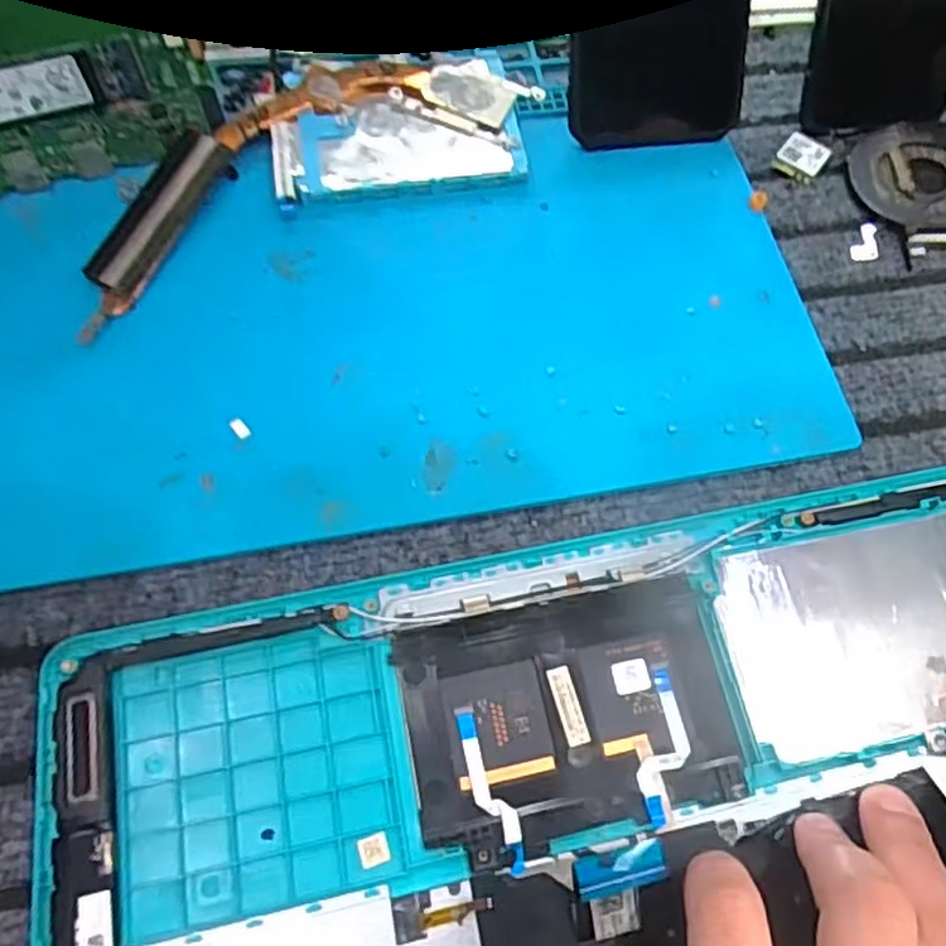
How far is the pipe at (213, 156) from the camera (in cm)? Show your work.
Edges: (99, 299), (543, 90)
True size ≈ 21.5 cm
Apparent size = √((543 − 99)² + (299 − 90)²) = 491 px
Focal length ≈ 790 px
Depth = focal length × true size ÷ apparent size = 790 × 21.5 ÷ 491 = 34.6 cm
